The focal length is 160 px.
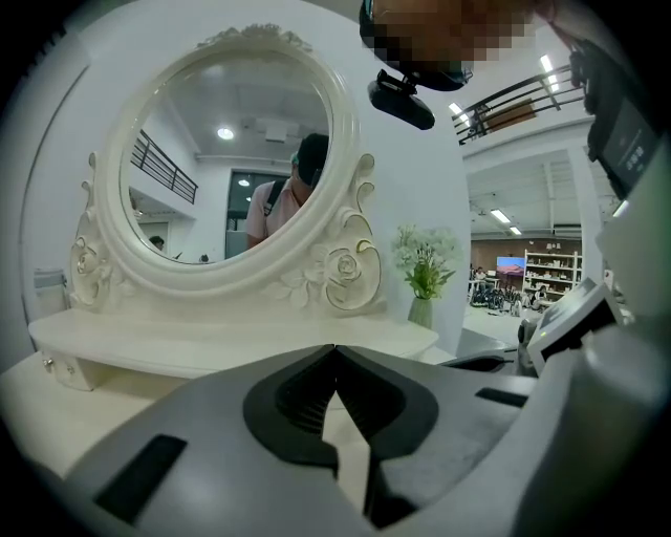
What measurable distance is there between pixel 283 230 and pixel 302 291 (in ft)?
0.342

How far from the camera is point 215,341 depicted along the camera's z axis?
178 mm

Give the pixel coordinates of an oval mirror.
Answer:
[232, 169]

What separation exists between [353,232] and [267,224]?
152mm

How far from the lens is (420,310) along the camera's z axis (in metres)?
0.308

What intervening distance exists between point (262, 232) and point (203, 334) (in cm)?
18.5

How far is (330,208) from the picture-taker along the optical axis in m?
0.256

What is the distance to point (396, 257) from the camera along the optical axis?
263mm

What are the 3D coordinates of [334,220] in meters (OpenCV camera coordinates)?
(0.001, -0.082, 0.266)

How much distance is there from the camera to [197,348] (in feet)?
0.495

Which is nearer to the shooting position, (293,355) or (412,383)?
(412,383)

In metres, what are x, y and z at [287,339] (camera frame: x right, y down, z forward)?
(-0.066, 0.101, 0.211)

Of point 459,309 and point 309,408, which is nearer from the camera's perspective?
point 309,408

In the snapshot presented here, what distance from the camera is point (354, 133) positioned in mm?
267

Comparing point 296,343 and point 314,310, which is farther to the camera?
point 314,310

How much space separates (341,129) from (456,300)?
0.687 meters

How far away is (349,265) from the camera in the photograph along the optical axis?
0.882ft

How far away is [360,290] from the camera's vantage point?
30.2 centimetres
